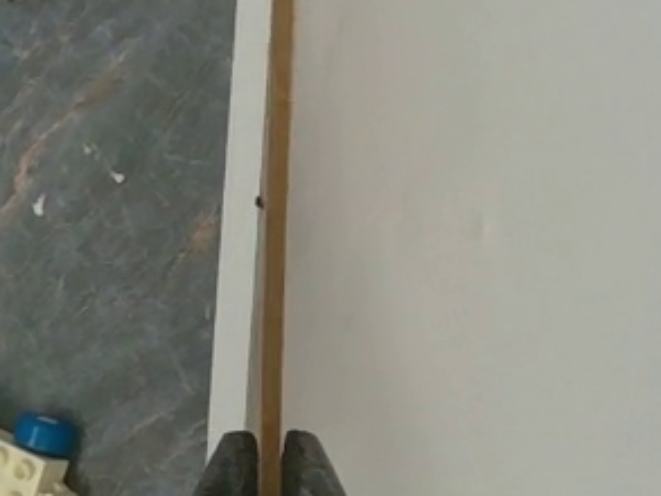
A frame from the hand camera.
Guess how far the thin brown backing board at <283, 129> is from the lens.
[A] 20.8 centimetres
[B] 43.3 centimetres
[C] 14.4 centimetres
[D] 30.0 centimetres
[B] 43.3 centimetres
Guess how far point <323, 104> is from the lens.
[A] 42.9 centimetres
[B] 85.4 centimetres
[A] 42.9 centimetres
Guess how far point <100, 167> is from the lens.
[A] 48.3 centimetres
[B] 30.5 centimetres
[A] 48.3 centimetres
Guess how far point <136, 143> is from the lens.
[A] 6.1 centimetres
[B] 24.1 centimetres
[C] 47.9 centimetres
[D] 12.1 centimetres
[C] 47.9 centimetres
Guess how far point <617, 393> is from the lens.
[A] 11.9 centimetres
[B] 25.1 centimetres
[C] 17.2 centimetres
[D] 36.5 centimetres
[D] 36.5 centimetres
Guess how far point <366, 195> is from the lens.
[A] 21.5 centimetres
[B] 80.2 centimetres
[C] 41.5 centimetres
[C] 41.5 centimetres
